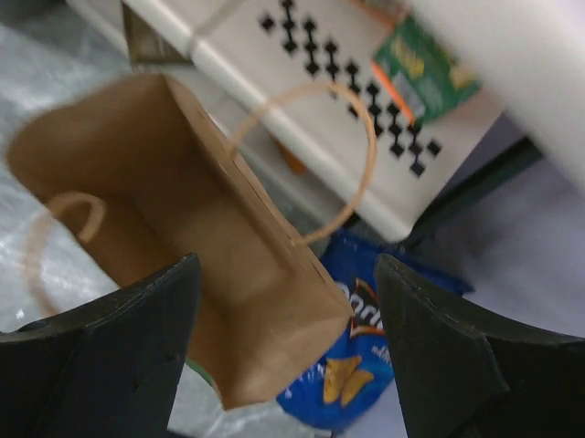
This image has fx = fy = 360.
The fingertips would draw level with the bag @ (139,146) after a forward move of 178 mm.
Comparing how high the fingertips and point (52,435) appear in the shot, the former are higher.
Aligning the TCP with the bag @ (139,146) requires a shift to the left.
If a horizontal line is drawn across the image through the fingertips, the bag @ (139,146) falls above it.
